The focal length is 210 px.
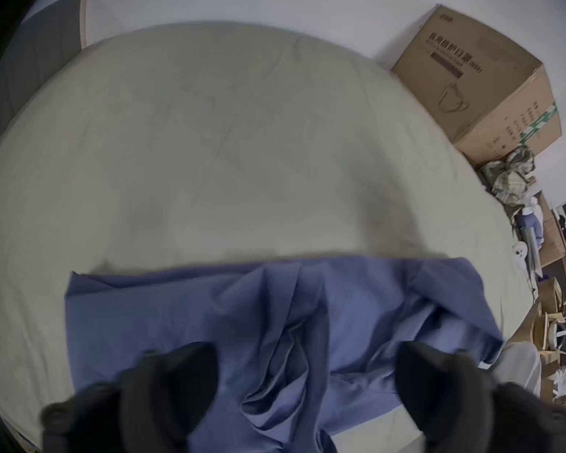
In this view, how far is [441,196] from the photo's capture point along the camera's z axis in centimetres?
31.3

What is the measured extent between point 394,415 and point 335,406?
0.09 meters

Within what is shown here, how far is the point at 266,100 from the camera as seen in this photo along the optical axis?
0.28 meters

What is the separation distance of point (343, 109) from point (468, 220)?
34.4 centimetres

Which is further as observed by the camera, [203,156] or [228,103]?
[228,103]

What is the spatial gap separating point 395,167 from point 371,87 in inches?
13.38

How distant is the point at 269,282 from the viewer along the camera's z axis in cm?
14.3

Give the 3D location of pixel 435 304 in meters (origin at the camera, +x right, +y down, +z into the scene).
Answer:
(0.144, 0.072, 0.151)

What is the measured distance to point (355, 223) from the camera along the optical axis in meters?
0.22

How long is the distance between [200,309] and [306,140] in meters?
0.23

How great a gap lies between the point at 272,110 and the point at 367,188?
175 millimetres

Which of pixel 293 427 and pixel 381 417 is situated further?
pixel 381 417

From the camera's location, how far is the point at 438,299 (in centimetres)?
14.7

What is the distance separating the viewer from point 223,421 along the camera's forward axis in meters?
0.10

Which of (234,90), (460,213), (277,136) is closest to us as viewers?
(277,136)

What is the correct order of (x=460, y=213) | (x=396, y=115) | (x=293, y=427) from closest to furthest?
(x=293, y=427) < (x=460, y=213) < (x=396, y=115)

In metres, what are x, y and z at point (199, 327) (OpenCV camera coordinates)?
(-0.058, 0.066, 0.123)

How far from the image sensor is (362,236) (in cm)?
21.4

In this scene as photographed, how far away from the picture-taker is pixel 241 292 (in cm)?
13.7

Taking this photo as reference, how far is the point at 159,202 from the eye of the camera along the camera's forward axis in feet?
0.57

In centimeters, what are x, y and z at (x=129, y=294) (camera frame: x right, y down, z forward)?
(-11.7, 4.7, 12.4)

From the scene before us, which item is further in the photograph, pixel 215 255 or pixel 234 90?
pixel 234 90

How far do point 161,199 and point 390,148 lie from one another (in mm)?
355
